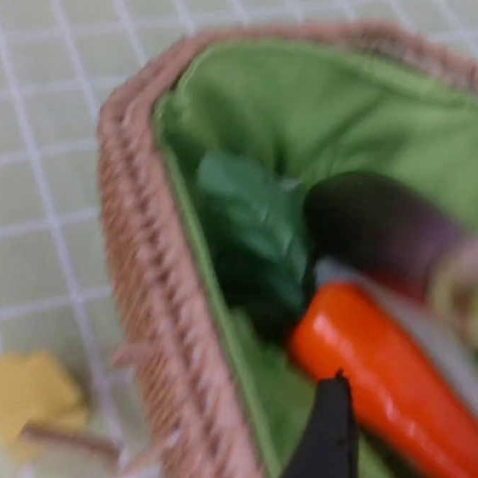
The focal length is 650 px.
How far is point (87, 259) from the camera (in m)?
0.34
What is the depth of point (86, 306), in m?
0.33
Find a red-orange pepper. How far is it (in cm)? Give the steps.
Position in the image: (349, 338)
Endpoints: (393, 448), (450, 387)
Span in pixels = √((450 - 393)² + (448 - 387)²) = 83 px
Real span ≈ 3.0 cm
Depth = focal length × real span / span in pixels = 650 × 3.0 / 83 = 23.5 cm
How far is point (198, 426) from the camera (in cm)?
18.5
